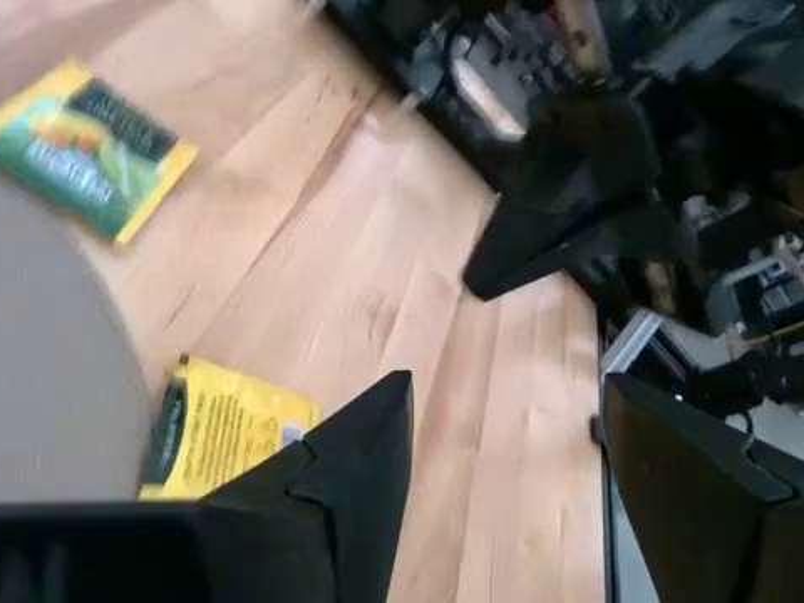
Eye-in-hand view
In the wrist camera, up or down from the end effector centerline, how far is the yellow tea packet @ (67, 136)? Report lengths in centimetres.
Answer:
Up: 4.5 centimeters
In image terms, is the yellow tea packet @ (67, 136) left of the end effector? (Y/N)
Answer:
Y
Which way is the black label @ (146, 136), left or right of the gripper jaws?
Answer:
Left
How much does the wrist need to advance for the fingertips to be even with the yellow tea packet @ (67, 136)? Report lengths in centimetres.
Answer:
15.0 centimeters
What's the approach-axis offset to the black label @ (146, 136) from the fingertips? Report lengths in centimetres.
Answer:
18.2 centimeters
